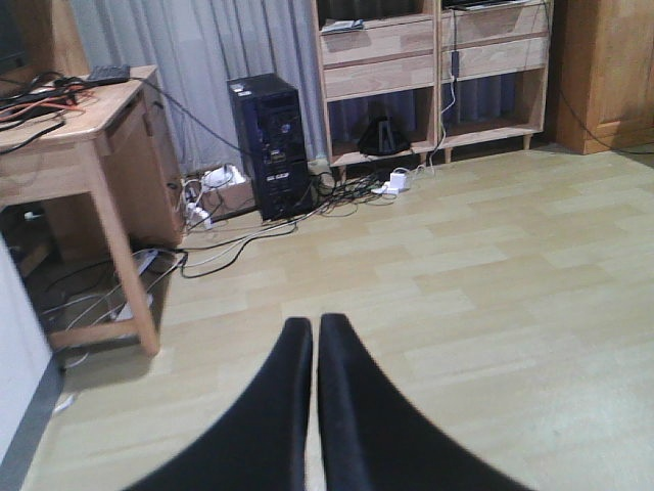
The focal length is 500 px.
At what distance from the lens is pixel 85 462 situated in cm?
126.3

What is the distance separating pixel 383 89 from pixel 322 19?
0.514 metres

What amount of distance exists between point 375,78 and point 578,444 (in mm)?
1878

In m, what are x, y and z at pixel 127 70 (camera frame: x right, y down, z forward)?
(-0.762, -0.629, 2.075)

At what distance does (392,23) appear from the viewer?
241.1cm

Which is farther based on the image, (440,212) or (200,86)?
(200,86)

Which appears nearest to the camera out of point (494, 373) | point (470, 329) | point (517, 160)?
point (494, 373)

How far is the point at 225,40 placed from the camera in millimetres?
2728

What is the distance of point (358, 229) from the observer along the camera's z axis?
2229 millimetres

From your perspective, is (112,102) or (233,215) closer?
(112,102)

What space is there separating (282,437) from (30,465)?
1497mm

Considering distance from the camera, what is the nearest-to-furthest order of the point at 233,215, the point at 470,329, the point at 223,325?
the point at 470,329
the point at 223,325
the point at 233,215

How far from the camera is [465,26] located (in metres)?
2.465

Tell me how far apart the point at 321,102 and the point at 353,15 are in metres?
0.536

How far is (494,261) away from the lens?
1.860 metres

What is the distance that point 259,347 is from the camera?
1.580m

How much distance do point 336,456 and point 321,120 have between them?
2.799 metres

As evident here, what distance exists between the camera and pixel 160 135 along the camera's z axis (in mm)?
2237

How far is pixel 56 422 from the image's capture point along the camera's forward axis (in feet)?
4.582

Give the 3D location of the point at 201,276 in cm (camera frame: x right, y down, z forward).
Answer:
(-45.0, 20.6, 202.3)

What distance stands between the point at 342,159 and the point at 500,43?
3.149 feet

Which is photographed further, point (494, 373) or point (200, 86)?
point (200, 86)

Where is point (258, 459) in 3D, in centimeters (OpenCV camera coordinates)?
(-0.7, 3.0, 6.5)
